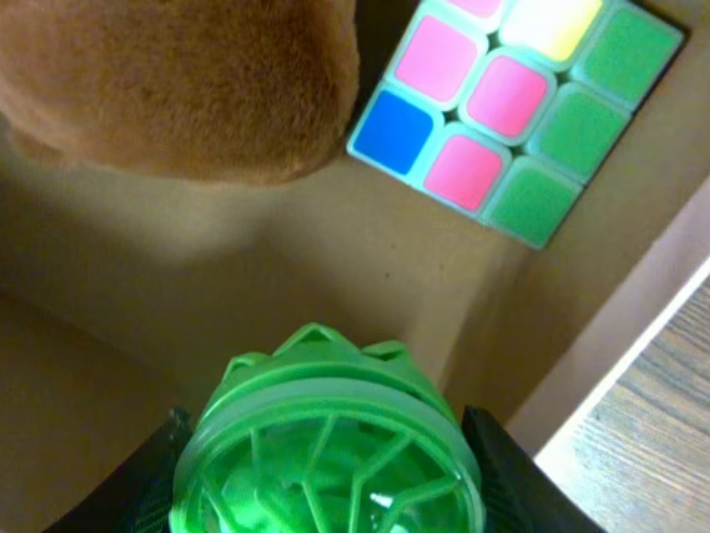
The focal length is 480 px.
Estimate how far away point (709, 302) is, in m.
0.183
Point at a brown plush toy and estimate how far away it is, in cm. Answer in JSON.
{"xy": [194, 89], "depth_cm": 10.3}
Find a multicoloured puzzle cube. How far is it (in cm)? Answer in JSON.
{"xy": [519, 80], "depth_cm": 11.0}
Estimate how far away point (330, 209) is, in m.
0.182
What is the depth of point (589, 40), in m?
0.106
